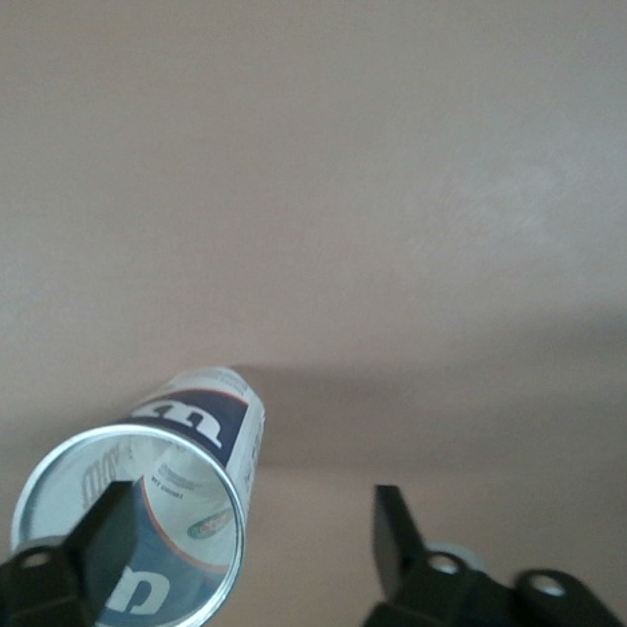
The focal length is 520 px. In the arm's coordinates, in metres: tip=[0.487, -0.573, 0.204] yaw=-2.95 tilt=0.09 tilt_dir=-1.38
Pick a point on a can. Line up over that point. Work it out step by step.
Can: pixel (180, 592)
Going straight down, the gripper lands at: (273, 413)
Error right in the image ~ -0.027 m
Error up in the image ~ -0.028 m
Image right, in the arm's axes = (cos(yaw), sin(yaw)) = (cos(-2.95), sin(-2.95)) = (-0.982, -0.190)
Image up, in the arm's axes = (-sin(yaw), cos(yaw)) = (0.190, -0.982)
Move = error right * image right + error up * image up = -0.027 * (-0.982, -0.190) + (-0.028) * (0.190, -0.982) = (0.021, 0.033) m
Target = tip + move = (0.487, -0.573) + (0.021, 0.033) = (0.508, -0.540) m
Length of the move = sqrt(0.021**2 + 0.033**2) = 0.039 m
Lined up to begin with (within 0.02 m)? 0.039 >= 0.02, so no
